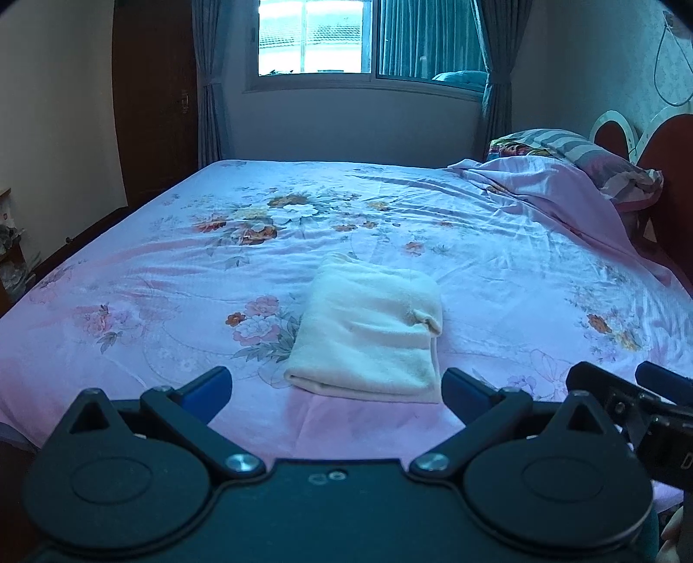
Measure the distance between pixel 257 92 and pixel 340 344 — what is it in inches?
83.13

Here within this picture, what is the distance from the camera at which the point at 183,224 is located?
79.0 centimetres

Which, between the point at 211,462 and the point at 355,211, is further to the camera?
the point at 355,211

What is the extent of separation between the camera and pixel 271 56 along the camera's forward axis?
1.823 m

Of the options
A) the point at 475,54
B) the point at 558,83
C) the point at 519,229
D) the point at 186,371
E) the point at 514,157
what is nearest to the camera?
the point at 186,371

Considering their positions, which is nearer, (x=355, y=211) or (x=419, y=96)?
(x=355, y=211)

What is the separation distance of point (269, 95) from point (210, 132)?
472 millimetres

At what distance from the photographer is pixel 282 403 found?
35.0 centimetres

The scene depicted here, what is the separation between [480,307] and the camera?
0.507 m

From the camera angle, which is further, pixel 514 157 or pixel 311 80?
pixel 311 80

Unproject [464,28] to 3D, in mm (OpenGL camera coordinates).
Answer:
(921, 1941, -1630)

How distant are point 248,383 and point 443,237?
1.829 ft

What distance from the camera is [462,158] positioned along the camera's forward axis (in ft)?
6.363

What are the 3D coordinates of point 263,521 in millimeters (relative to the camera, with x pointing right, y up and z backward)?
(-13, -40, -45)

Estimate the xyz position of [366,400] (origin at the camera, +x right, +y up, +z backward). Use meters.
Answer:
(0.032, -0.122, -0.355)

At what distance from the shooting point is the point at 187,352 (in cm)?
40.8

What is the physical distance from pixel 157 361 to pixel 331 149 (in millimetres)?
1930

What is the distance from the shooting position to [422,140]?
1911 millimetres

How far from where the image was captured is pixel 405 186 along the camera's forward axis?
1081mm

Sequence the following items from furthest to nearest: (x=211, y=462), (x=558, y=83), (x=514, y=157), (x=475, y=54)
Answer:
(x=475, y=54) → (x=558, y=83) → (x=514, y=157) → (x=211, y=462)

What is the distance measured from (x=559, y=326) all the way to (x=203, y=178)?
129.4cm

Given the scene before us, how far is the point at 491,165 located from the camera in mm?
1105

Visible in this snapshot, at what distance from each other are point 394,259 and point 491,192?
0.652 m
